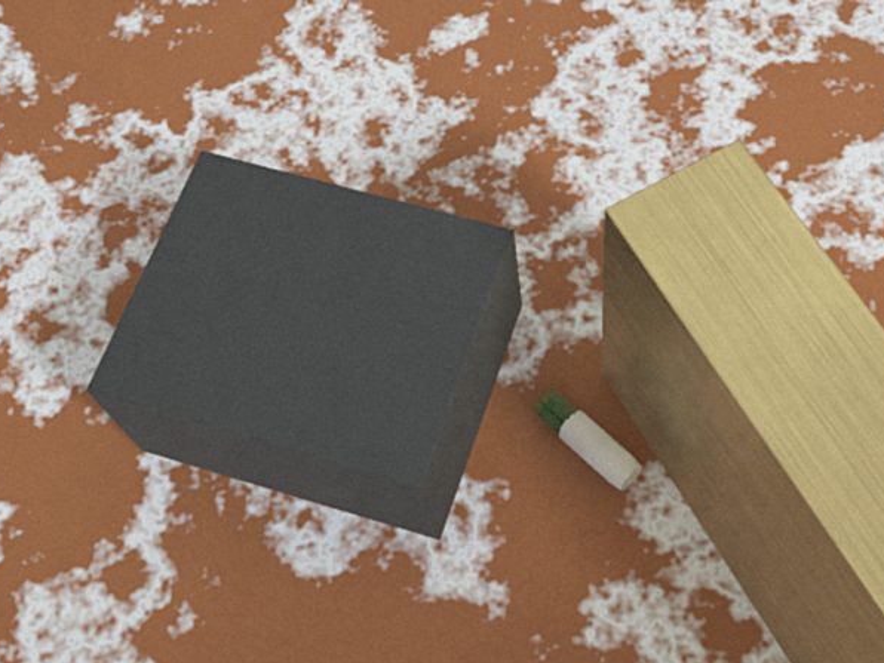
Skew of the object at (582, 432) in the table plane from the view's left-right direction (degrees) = 46°
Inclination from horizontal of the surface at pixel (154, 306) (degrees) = 0°
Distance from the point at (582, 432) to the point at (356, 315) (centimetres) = 10.7 centimetres
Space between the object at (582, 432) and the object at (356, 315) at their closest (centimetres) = 2.1 centimetres
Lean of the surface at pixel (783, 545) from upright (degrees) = 0°
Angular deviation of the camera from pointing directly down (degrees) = 26°
